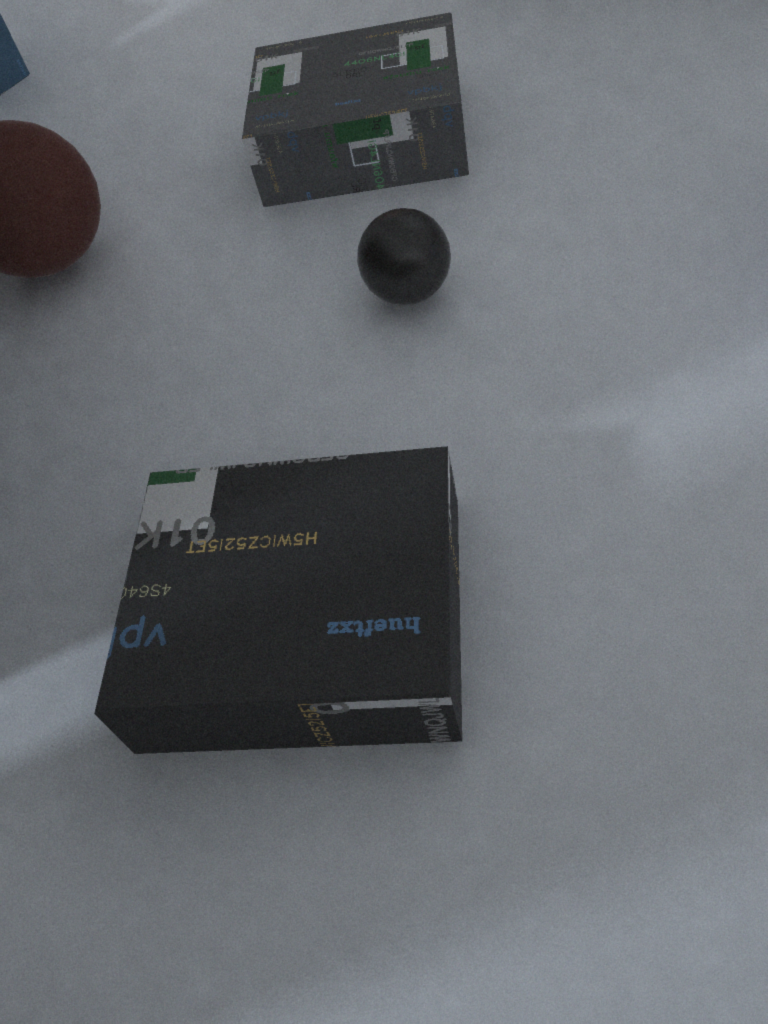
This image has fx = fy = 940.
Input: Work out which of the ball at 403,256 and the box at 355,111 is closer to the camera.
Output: ball
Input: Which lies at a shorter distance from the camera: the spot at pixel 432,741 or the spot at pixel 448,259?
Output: spot at pixel 432,741
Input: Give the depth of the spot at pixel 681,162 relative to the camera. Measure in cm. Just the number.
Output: 34.6
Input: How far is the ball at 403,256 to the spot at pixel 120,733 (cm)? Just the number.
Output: 17.0
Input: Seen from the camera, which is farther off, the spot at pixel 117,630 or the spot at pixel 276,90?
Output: spot at pixel 276,90
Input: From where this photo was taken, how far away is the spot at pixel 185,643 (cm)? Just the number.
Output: 22.7
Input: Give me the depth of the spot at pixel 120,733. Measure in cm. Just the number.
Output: 22.9
